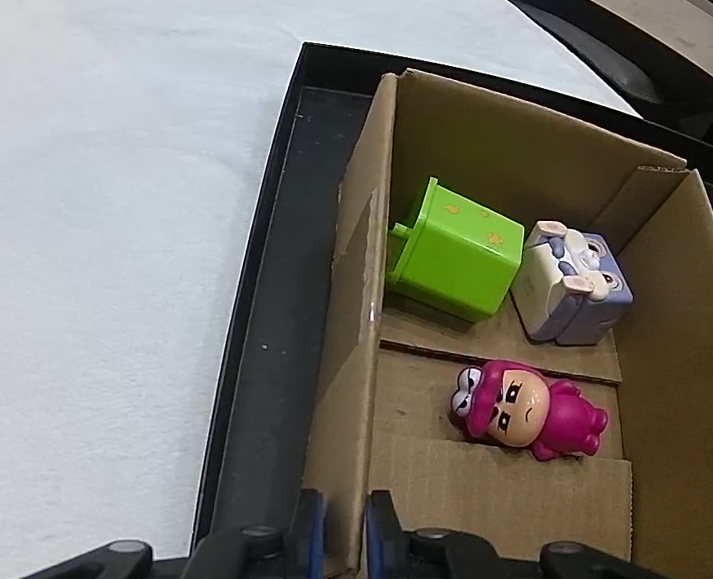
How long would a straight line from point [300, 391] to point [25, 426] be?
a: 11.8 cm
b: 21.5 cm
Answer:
a
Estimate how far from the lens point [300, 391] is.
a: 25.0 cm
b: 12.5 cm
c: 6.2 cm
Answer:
a
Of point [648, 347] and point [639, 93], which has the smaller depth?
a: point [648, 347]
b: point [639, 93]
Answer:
a
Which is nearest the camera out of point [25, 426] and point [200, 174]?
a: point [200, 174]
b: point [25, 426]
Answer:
b
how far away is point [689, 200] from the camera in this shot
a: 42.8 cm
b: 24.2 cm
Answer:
b
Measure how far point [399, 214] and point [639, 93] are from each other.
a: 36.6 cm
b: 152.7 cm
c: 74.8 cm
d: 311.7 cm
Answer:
a
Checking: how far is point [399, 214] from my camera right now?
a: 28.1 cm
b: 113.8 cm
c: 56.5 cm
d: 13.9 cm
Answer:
a
